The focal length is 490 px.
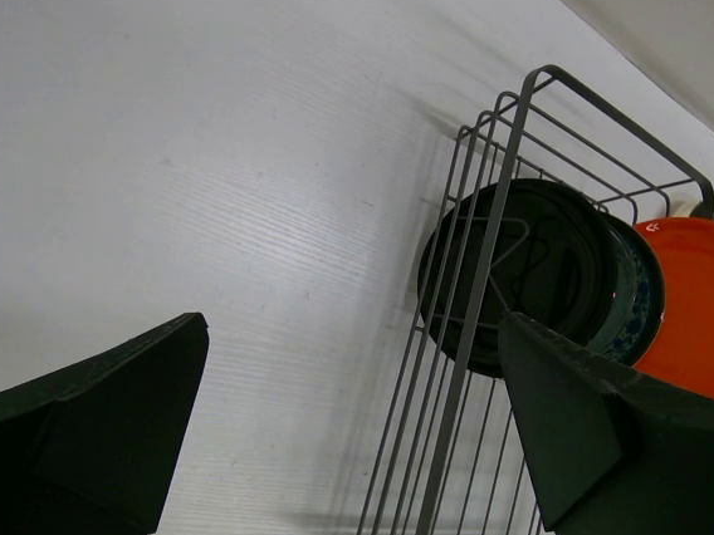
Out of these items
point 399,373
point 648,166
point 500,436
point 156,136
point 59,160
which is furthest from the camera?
point 648,166

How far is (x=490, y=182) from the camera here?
44.8 centimetres

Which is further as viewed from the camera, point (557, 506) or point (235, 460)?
point (235, 460)

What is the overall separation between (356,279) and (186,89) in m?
0.178

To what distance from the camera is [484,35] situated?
442 millimetres

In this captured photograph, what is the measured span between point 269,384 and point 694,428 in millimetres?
319

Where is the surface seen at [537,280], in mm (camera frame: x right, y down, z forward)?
(129, 9, 348)

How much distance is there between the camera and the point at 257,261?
1.134ft

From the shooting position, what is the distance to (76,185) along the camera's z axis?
0.954 feet

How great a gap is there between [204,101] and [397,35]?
0.559 feet

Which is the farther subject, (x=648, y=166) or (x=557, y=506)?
(x=648, y=166)

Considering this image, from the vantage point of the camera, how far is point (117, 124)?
300 millimetres

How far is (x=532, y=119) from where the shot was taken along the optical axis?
473 mm

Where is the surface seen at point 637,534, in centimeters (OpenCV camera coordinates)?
(4.3, 4.1, 7.3)

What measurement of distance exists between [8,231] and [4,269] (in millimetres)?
21

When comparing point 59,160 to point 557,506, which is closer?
point 557,506

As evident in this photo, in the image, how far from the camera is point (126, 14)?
0.987 ft

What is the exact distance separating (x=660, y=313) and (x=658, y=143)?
5.61 inches

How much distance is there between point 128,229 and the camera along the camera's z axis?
30.5 centimetres

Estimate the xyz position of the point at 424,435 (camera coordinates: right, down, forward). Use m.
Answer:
(0.058, 0.145, 0.422)

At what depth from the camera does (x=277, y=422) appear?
0.356 metres

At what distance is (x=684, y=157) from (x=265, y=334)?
0.579 metres

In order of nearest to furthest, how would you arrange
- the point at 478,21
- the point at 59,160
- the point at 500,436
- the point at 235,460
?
the point at 59,160, the point at 235,460, the point at 478,21, the point at 500,436
